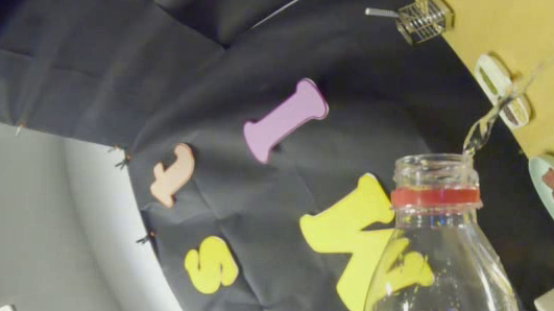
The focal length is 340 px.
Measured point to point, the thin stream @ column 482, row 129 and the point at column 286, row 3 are 825 millimeters apart.
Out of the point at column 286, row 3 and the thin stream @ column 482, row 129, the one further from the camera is the point at column 286, row 3.
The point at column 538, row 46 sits 314 millimeters from the camera.
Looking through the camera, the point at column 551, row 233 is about 559 millimeters away.
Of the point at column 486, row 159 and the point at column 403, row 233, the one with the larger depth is the point at column 486, row 159.
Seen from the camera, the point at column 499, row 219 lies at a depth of 642 millimeters.
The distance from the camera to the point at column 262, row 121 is 1097 millimeters.
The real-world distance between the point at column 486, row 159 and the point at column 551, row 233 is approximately 257 millimeters.
